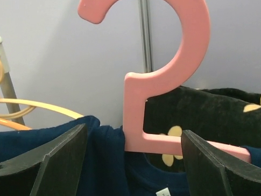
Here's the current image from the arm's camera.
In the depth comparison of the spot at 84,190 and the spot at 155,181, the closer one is the spot at 84,190.
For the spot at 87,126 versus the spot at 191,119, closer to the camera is the spot at 87,126.
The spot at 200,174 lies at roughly 3.9 inches from the camera.
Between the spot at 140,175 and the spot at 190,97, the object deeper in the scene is the spot at 190,97.
